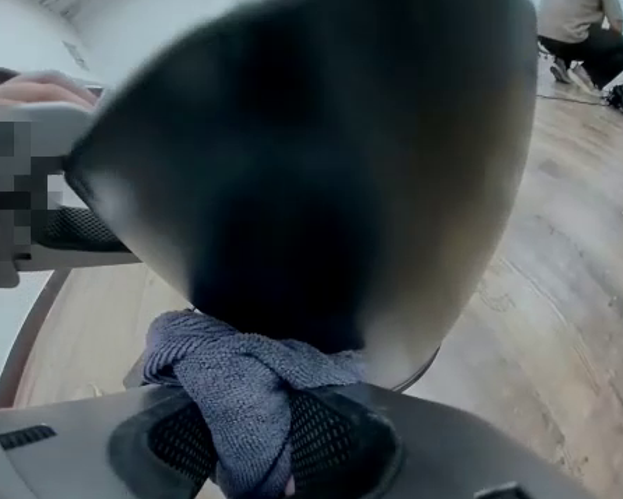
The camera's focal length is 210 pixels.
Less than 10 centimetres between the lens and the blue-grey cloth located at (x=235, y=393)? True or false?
true

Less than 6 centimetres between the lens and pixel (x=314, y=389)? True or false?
false

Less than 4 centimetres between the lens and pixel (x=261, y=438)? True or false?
false

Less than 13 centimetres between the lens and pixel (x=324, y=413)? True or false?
true

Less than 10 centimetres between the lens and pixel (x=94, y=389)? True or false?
false

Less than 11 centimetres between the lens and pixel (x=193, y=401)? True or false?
true

